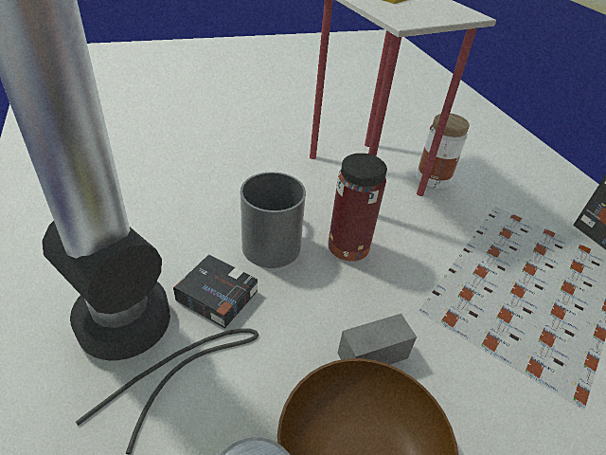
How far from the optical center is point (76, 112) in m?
0.34

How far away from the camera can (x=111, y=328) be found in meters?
0.50

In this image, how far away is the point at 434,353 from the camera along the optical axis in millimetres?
544

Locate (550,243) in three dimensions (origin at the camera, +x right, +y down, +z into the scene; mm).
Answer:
(396, 25, 710)

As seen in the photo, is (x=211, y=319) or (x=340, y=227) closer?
(x=211, y=319)

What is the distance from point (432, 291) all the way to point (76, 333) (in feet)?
1.48

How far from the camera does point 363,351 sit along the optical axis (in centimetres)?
48.6

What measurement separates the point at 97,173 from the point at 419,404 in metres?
0.38

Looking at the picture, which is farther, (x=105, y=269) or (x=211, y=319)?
(x=211, y=319)

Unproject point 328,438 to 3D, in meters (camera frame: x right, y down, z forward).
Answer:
(0.026, 0.216, 0.455)

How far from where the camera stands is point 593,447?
1.547 ft

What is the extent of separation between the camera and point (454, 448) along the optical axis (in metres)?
0.42

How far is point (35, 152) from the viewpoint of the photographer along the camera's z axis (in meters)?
0.35

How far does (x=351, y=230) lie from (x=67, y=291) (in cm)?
37.9

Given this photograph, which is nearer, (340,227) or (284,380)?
(284,380)

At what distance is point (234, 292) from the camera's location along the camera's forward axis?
0.56m

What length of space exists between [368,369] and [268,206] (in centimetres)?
28.4
